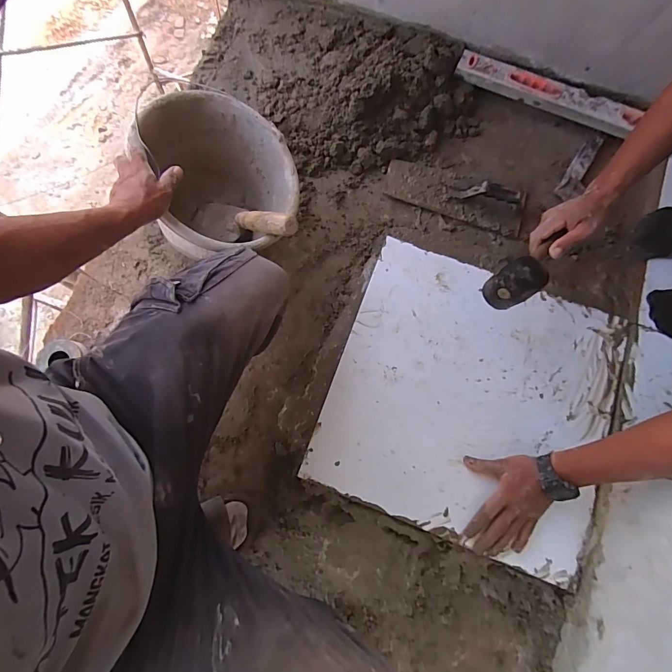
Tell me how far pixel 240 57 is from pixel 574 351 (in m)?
0.98

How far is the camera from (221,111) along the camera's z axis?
25.81 inches

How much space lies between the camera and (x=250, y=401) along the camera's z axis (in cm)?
74.8

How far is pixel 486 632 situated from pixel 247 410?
1.853 feet

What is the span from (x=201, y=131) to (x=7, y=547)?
0.71 meters

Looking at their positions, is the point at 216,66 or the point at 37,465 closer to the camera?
the point at 37,465

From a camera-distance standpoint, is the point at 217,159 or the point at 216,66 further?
the point at 216,66

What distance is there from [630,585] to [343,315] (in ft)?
1.99

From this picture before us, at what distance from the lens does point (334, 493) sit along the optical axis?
2.296 ft

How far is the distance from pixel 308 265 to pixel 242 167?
0.24 m

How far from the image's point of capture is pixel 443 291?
2.562 ft

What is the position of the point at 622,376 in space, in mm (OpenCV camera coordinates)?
(540, 73, 778)

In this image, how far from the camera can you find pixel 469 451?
727mm

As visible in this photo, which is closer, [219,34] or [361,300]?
[361,300]

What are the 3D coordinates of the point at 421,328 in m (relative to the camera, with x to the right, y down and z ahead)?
(0.163, -0.016, 0.764)

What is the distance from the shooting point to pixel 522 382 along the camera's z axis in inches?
29.93

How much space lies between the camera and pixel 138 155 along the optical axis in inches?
20.70

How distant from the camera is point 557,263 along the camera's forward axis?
0.84 meters

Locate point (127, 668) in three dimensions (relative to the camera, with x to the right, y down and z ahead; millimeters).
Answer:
(-209, 330, 386)

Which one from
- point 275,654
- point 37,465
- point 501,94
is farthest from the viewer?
point 501,94

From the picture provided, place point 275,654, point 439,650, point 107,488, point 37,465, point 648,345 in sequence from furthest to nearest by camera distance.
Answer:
point 648,345 → point 439,650 → point 275,654 → point 107,488 → point 37,465

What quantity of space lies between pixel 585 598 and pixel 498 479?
0.730 feet

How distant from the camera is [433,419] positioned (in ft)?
2.40
